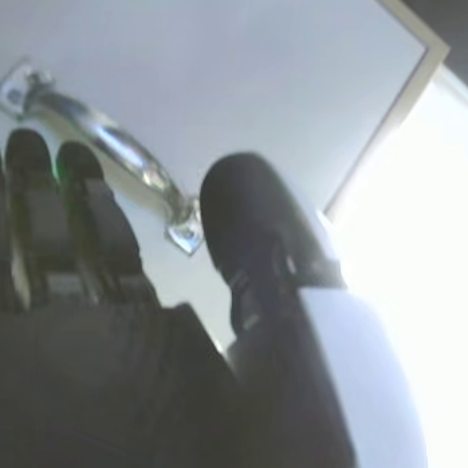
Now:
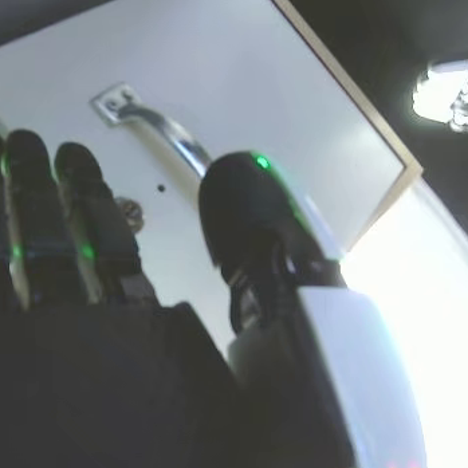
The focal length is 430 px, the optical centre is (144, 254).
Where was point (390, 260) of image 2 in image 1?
[415, 162]
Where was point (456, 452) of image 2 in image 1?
out of view
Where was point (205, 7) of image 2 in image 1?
out of view
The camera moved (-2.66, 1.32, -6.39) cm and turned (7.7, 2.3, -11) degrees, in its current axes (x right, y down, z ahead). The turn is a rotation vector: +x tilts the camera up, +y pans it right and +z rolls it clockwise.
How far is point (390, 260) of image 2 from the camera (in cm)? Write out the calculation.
Same point in image 1: (415, 162)
Lens distortion: too large to triangulate
Depth ≈ 67.0 cm
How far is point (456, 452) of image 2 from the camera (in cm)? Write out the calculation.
Same point in image 1: out of view, so can't triangulate
Depth ≈ 63.7 cm
